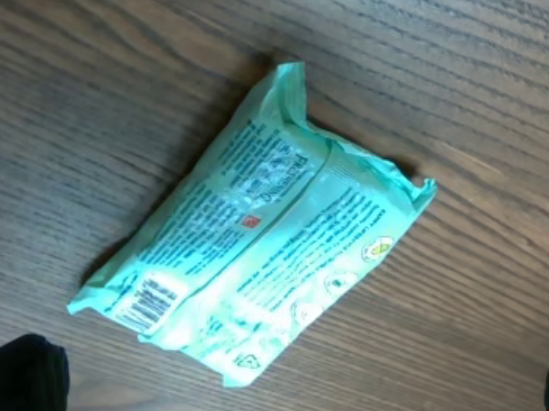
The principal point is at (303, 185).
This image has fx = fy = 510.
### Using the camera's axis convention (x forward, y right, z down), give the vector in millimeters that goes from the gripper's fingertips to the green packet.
(70, -2, -26)

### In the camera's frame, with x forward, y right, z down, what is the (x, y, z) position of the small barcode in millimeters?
(186, -54, 42)

